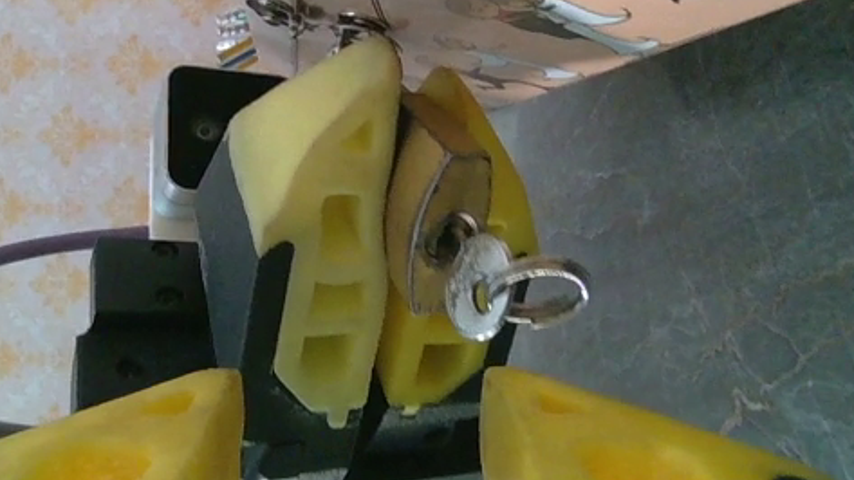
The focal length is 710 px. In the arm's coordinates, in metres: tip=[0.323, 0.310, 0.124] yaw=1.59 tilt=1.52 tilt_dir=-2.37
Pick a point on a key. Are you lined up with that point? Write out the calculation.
Key: at (463, 260)
Where the gripper would land if lowered straight down: right of the image
Error right in the image ≈ -0.009 m
Error up in the image ≈ 0.020 m
Image right, in the arm's axes = (cos(yaw), sin(yaw)) = (cos(1.59), sin(1.59)) = (-0.019, 1.000)
Image up, in the arm's axes = (-sin(yaw), cos(yaw)) = (-1.000, -0.019)
Move = error right × image right + error up × image up = -0.009 × (-0.019, 1.000) + 0.020 × (-1.000, -0.019) = (-0.020, -0.009) m
New position = tip + move = (0.323, 0.310) + (-0.020, -0.009) = (0.303, 0.301) m
Distance to move = √((-0.020)² + (-0.009)²) = 0.022 m
Lined up (within 0.02 m)? 0.022 ≥ 0.02, so no
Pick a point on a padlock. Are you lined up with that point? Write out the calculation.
Padlock: at (439, 193)
Where the gripper would land if lowered straight down: right of the image
Error right in the image ≈ -0.003 m
Error up in the image ≈ 0.030 m
Image right, in the arm's axes = (cos(yaw), sin(yaw)) = (cos(1.59), sin(1.59)) = (-0.019, 1.000)
Image up, in the arm's axes = (-sin(yaw), cos(yaw)) = (-1.000, -0.019)
Move = error right × image right + error up × image up = -0.003 × (-0.019, 1.000) + 0.030 × (-1.000, -0.019) = (-0.030, -0.004) m
New position = tip + move = (0.323, 0.310) + (-0.030, -0.004) = (0.293, 0.306) m
Distance to move = √((-0.030)² + (-0.004)²) = 0.030 m
Lined up (within 0.02 m)? 0.030 ≥ 0.02, so no
